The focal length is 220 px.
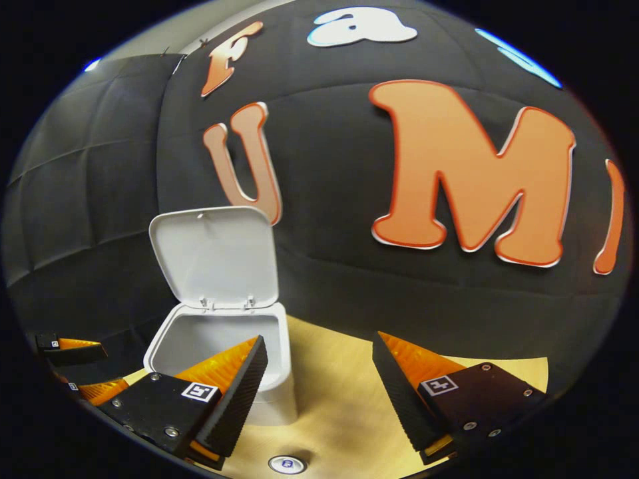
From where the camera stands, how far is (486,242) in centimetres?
31.2

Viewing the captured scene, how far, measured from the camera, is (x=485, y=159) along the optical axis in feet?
0.846

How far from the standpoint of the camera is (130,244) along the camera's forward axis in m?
0.578

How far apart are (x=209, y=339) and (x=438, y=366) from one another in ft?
1.541

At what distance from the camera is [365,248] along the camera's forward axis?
1.489 feet

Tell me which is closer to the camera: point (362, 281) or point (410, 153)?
point (410, 153)

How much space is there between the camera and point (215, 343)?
39.5 centimetres

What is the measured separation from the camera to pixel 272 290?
341 millimetres

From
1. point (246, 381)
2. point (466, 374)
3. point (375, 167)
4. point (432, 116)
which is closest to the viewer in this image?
point (466, 374)

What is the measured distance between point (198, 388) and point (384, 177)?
0.407 metres

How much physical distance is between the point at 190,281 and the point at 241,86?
53.4 centimetres

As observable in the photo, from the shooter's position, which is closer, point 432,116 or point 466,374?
point 466,374

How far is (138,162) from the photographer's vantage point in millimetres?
548

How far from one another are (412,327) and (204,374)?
524 millimetres

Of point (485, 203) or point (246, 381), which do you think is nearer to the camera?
point (246, 381)

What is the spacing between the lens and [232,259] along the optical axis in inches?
12.60

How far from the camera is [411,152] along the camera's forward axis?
320 millimetres

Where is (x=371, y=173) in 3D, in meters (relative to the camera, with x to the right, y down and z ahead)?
(0.098, -0.138, 0.379)

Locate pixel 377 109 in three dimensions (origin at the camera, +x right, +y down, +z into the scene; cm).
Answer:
(10.6, -26.5, 31.5)

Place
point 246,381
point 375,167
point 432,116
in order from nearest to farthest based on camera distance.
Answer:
point 246,381 → point 432,116 → point 375,167

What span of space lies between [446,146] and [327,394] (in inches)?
25.31

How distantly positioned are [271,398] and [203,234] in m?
0.295

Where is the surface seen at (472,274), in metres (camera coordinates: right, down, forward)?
(0.307, 0.076, 0.350)
